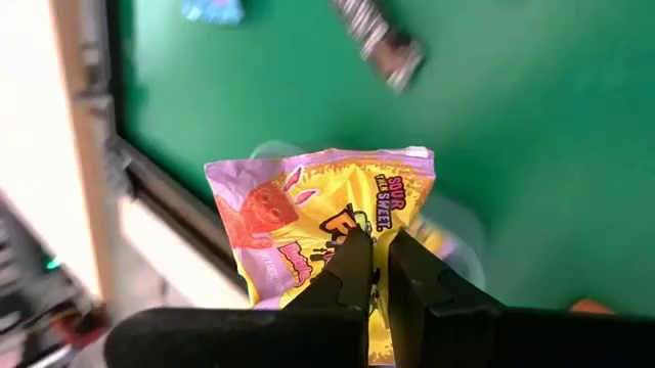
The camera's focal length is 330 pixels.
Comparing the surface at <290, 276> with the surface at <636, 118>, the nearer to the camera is the surface at <290, 276>.
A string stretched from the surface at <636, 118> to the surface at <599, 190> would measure four centimetres.
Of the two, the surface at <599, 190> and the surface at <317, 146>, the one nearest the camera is the surface at <599, 190>.
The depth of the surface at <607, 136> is sixteen centimetres.
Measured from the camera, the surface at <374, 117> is twenty-two centimetres away.
